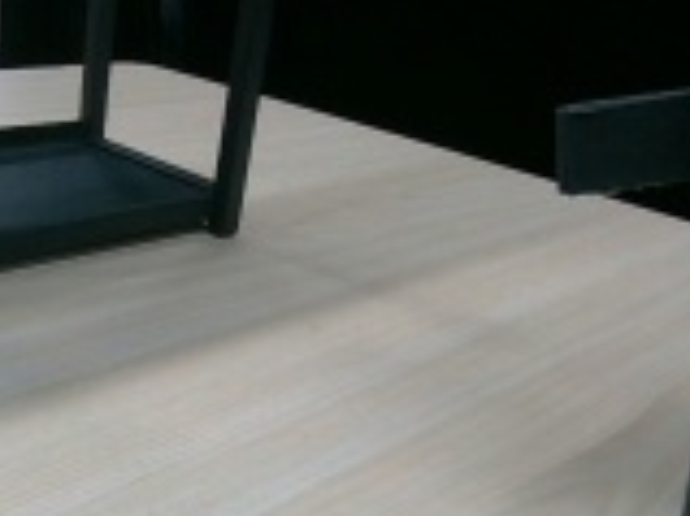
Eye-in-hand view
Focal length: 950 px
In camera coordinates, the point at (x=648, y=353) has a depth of 374 mm.
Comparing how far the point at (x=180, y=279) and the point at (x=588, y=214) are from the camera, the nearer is the point at (x=180, y=279).
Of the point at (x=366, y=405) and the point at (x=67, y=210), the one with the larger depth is the point at (x=67, y=210).
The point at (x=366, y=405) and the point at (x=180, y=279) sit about 104 mm from each other.
